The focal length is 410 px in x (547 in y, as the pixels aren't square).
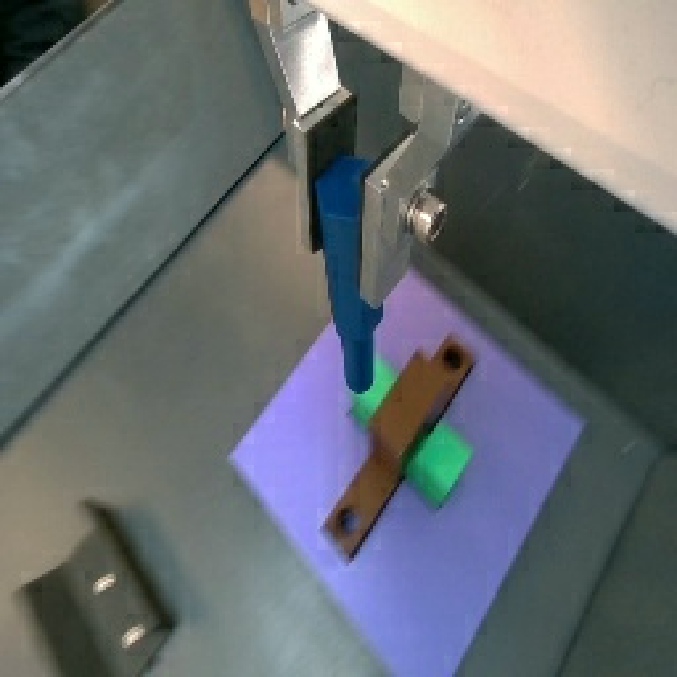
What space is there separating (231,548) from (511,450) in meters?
0.278

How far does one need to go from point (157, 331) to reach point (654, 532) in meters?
0.536

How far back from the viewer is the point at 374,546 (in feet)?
1.152

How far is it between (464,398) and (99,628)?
38.6 cm

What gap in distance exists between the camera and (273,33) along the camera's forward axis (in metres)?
0.115

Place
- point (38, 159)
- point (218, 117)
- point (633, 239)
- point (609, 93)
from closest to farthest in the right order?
point (609, 93) < point (633, 239) < point (38, 159) < point (218, 117)

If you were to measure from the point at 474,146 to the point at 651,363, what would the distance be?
0.728 ft

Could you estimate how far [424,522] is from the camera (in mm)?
353

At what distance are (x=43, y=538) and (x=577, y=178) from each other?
0.582 metres

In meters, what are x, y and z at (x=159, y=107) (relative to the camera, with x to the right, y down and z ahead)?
(-0.216, -0.219, 0.517)

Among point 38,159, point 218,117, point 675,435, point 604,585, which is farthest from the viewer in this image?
point 218,117

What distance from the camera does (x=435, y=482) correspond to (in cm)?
31.6

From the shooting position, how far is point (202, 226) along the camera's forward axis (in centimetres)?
55.2

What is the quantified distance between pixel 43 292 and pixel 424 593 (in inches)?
18.82

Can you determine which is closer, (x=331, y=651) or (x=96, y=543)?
(x=331, y=651)

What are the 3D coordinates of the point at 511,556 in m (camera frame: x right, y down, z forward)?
(0.149, 0.135, 0.337)

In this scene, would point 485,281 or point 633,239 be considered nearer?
point 633,239

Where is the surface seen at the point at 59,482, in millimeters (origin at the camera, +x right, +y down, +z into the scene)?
(-301, 120, 452)

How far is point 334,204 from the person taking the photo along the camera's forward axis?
13.0 centimetres

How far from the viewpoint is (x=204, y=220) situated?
1.820 ft

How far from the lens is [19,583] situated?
1.382 ft

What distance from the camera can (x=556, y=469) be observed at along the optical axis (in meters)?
0.356

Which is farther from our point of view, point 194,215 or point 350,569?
point 194,215
